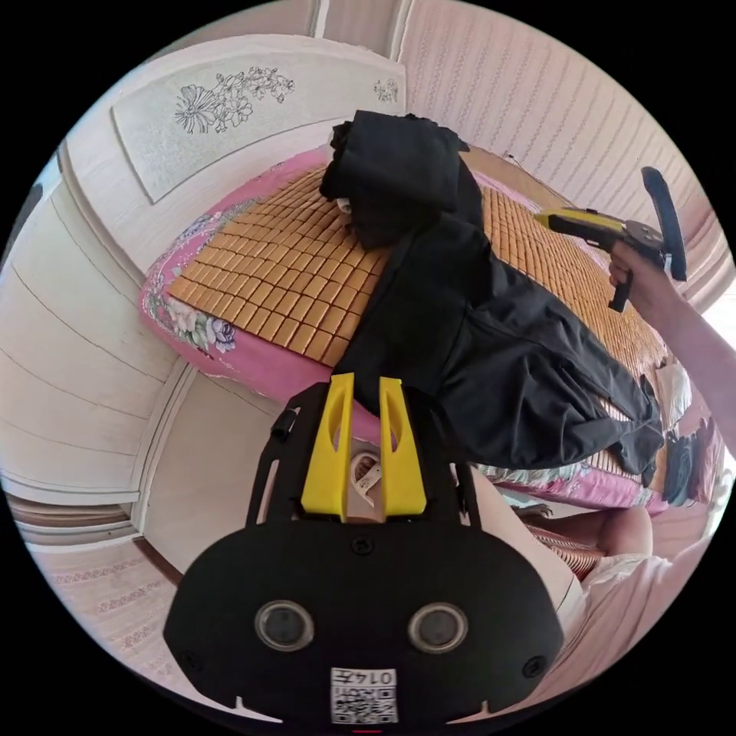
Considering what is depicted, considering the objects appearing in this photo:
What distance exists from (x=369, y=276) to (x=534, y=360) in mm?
284

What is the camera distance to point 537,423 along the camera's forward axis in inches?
9.83

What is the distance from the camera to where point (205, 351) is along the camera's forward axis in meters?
0.296

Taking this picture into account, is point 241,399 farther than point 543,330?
Yes

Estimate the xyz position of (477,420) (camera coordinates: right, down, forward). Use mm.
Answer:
(132, 56, 247)

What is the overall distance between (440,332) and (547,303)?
28.1 cm

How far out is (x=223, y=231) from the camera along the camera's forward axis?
1.064 feet

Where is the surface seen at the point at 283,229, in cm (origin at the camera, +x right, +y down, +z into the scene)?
(-16.3, -27.0, 32.8)

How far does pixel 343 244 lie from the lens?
1.058 feet

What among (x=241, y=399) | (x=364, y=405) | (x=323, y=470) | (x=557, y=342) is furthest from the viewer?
(x=241, y=399)

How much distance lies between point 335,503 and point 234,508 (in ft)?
2.829

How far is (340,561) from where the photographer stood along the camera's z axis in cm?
4.2

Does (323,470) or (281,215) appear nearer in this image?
(323,470)

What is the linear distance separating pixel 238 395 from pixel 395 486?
33.57 inches

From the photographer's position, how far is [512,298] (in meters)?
0.314

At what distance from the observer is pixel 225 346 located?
27.7cm

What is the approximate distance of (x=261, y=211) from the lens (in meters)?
0.347

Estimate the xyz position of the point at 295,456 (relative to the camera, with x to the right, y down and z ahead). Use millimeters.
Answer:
(-28, 30, 74)

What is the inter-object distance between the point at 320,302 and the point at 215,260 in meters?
0.238

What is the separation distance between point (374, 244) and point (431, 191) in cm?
12.3

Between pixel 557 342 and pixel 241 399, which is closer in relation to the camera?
pixel 557 342

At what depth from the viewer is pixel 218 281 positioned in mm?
282

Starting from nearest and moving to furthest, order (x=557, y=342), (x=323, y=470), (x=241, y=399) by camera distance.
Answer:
(x=323, y=470), (x=557, y=342), (x=241, y=399)
